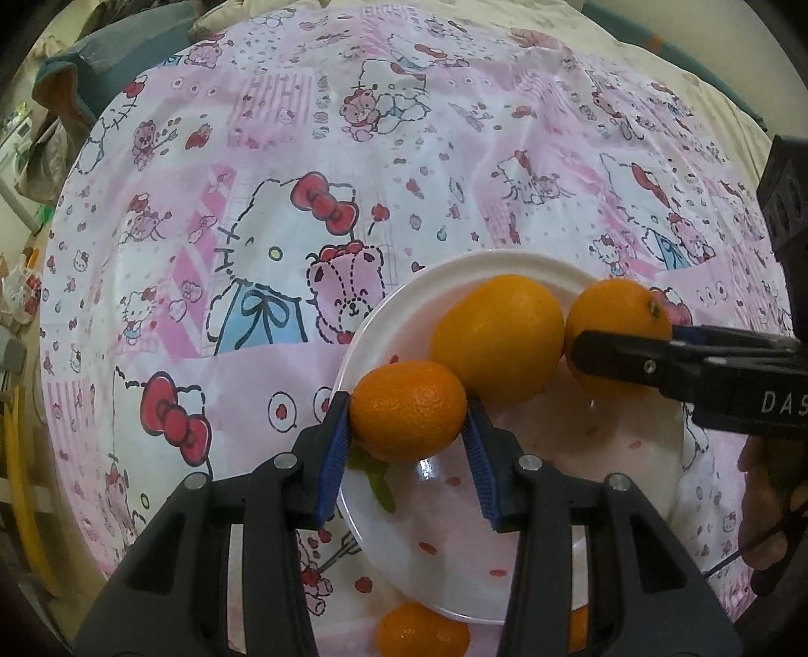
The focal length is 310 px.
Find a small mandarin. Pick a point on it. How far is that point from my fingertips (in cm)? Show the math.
Where the fingertips would meet: at (405, 405), depth ≈ 13.1 cm
Small mandarin: at (408, 410), depth ≈ 9.6 cm
Forward = object depth - fingertip depth = 9.6 - 13.1 = -3.5 cm
Right of the fingertips ≈ 0.1 cm
Down from the fingertips ≈ -0.8 cm
Total distance = √(forward² + right² + down²) = √((-3.5)² + 0.1² + (-0.8)²) = 3.6 cm
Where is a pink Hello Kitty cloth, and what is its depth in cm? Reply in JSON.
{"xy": [302, 177], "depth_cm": 19.6}
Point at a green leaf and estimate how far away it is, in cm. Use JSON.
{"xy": [378, 480], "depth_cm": 12.3}
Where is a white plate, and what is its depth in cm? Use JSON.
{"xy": [463, 539], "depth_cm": 12.1}
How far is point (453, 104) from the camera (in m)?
0.26
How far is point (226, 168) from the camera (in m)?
0.20
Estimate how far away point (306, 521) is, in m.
0.06
